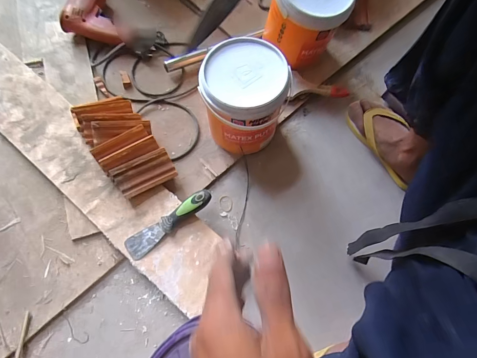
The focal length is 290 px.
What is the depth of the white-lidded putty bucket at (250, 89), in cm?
55.8
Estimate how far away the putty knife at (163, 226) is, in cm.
53.6
